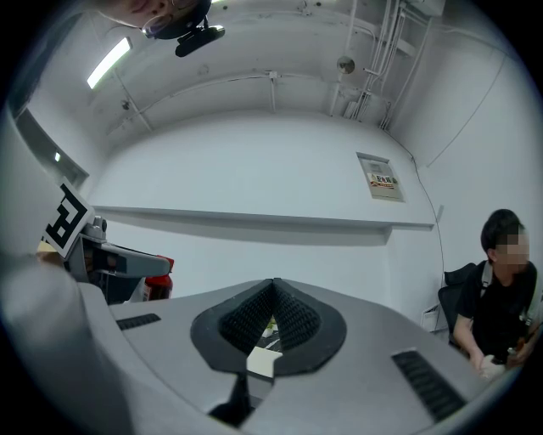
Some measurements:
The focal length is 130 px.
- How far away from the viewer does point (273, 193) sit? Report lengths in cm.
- 91.8 centimeters.
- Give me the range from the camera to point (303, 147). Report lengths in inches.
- 44.4 inches.
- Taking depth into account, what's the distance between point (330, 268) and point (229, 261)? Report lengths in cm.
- 74.8 centimeters.
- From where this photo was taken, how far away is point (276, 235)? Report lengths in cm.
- 96.8 centimeters.
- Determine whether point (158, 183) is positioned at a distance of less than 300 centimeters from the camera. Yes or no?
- Yes.
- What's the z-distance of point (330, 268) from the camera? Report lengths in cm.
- 86.1 centimeters.
